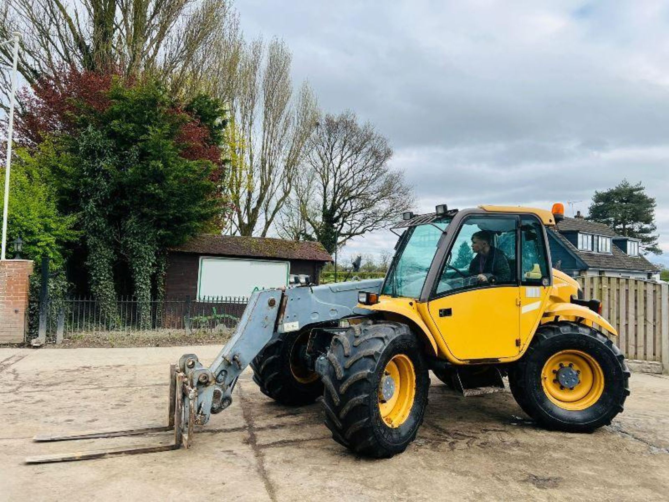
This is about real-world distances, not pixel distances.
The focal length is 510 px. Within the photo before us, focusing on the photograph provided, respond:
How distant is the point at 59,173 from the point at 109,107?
219 centimetres

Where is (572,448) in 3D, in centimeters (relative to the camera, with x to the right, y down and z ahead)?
(212, 176, 452)

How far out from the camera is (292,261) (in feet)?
53.2

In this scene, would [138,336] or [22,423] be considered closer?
[22,423]

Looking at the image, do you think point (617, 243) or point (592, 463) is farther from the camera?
point (617, 243)

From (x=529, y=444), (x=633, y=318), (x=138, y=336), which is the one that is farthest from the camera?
(x=138, y=336)

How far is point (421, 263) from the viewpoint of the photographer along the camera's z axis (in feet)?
16.3

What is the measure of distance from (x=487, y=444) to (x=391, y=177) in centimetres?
2621

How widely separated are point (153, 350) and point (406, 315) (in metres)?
7.51

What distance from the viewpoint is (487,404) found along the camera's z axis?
6082 mm

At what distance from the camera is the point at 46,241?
12.1 metres

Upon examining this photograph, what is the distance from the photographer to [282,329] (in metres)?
4.78

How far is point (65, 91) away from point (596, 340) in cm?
1591

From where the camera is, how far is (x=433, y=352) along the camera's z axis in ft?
15.7

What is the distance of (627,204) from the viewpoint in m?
49.9

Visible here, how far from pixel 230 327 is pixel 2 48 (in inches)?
449

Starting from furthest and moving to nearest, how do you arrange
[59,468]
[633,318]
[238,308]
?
[238,308] > [633,318] > [59,468]

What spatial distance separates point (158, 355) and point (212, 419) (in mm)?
5031

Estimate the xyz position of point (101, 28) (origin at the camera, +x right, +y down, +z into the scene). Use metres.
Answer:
(-7.54, -7.20, 16.42)

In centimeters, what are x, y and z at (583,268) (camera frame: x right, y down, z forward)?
(1495, 104, 3050)

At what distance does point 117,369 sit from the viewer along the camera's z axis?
823cm

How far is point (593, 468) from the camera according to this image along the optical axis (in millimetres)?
4082

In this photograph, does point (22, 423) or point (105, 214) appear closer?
point (22, 423)
